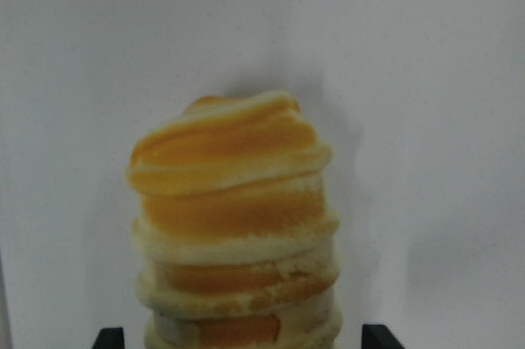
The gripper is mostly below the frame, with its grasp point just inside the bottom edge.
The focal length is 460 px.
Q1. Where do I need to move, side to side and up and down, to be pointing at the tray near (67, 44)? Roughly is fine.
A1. Approximately 6 cm left and 10 cm up.

